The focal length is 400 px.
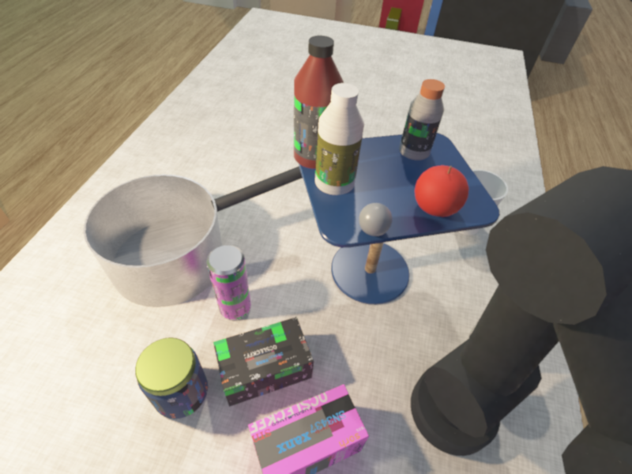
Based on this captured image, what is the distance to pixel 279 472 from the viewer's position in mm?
454

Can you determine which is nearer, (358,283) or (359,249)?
(358,283)

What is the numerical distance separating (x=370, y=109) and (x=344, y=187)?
24.40 inches

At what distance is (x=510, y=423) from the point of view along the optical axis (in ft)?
1.88

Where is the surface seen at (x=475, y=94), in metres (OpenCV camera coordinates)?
(0.456, -0.407, 1.154)

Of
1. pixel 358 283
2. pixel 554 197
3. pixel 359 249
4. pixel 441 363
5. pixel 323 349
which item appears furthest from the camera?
pixel 359 249

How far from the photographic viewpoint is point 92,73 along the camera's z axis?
7.679ft

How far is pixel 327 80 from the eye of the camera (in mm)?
481

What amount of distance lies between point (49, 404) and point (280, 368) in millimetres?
325

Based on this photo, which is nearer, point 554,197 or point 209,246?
point 554,197

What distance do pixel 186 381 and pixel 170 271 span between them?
17.4 cm

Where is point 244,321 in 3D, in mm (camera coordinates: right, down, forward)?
(-116, 136, 656)

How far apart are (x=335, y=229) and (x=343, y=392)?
0.682 ft

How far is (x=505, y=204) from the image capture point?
2.839ft

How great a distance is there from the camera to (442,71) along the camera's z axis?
48.51 inches

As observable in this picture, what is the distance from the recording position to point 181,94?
3.538 ft

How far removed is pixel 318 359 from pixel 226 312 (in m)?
0.16

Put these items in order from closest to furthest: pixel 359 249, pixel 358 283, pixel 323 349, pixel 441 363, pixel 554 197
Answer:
pixel 554 197, pixel 441 363, pixel 323 349, pixel 358 283, pixel 359 249

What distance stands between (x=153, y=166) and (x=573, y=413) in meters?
0.89

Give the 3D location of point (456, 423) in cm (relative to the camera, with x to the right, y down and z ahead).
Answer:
(16.8, 22.3, 48.4)

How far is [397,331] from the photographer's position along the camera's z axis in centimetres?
65.8

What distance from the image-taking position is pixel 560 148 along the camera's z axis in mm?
2093
